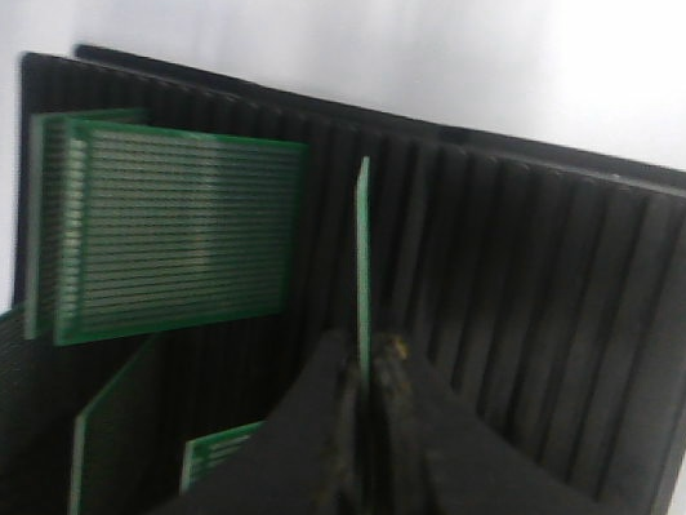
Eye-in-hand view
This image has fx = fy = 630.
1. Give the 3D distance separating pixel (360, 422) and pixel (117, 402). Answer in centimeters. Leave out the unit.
12.0
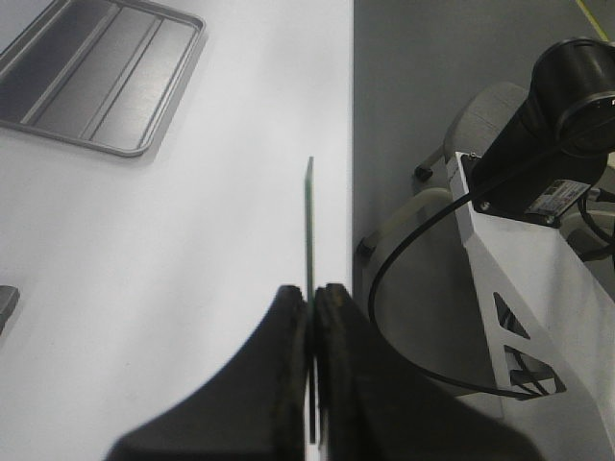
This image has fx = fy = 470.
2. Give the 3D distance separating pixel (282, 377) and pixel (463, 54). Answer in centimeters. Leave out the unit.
245.3
